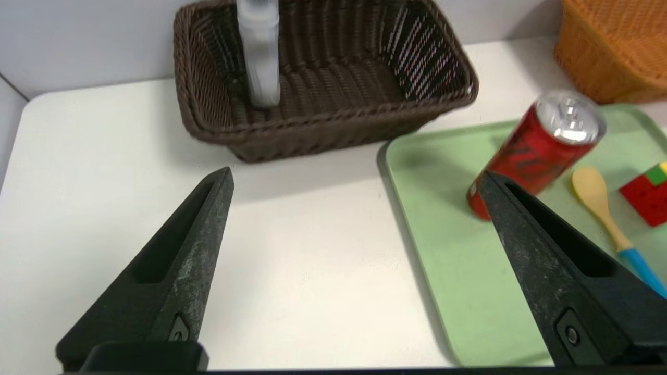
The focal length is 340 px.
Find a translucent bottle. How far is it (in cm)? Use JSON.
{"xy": [256, 17], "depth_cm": 31.2}
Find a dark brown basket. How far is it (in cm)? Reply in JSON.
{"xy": [378, 73], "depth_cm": 47.1}
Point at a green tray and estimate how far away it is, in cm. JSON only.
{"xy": [436, 160], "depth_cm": 41.2}
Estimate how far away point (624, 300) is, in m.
0.071
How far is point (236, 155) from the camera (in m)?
0.380
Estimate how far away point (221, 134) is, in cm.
29.6
